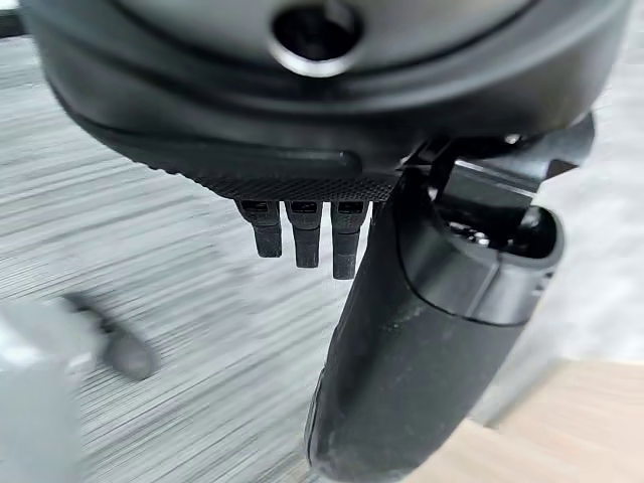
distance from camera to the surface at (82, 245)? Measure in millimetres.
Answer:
492 millimetres
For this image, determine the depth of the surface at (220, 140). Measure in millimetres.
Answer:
60 millimetres
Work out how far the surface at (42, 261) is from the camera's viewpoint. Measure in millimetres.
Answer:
470 millimetres
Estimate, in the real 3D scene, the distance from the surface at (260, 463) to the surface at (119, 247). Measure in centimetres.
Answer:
47.2 centimetres
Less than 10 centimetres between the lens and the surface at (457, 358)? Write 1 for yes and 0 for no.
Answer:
1
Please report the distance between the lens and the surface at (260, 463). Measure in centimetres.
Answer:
58.3 centimetres
